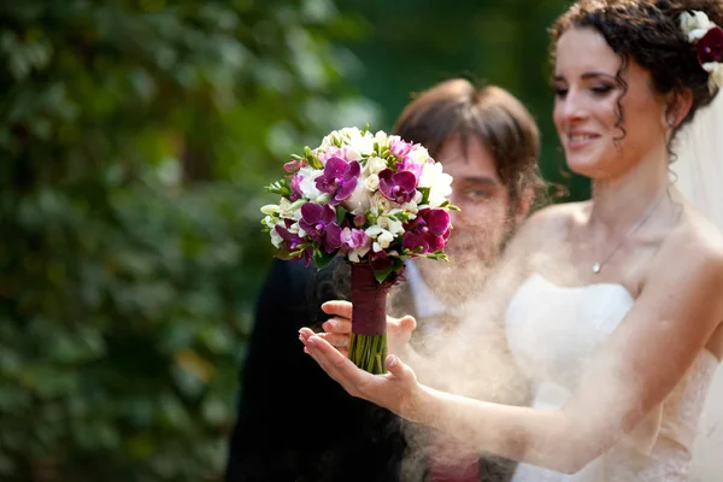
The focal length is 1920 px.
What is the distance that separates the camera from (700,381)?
5.61 meters

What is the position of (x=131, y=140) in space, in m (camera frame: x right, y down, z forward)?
(-1.12, -0.49, 9.41)

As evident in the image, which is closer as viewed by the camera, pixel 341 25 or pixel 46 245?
pixel 46 245

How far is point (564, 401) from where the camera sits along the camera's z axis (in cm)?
573

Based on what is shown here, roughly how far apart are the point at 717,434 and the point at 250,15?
14.2 feet

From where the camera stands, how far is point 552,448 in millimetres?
5012

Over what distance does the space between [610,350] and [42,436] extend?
3.73 m

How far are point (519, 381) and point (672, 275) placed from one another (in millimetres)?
950

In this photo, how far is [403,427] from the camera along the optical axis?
561 centimetres

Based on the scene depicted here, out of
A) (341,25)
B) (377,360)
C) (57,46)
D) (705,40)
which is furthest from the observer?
(341,25)

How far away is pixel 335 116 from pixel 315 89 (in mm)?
326

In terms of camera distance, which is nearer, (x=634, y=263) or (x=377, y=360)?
(x=377, y=360)

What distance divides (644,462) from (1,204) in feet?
11.9

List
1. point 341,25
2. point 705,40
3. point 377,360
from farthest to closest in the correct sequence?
1. point 341,25
2. point 705,40
3. point 377,360

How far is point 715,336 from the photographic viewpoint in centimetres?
551

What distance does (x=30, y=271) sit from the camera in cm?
855

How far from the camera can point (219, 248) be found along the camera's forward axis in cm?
977

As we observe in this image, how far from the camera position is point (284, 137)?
1037cm

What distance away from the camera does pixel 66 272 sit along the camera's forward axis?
868 centimetres

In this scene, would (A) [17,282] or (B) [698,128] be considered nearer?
(B) [698,128]

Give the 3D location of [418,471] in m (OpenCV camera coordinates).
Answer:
(0.17, 0.68, 5.69)

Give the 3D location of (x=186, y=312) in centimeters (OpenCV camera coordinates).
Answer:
(-86, 35, 948)

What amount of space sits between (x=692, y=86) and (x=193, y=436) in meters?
4.54
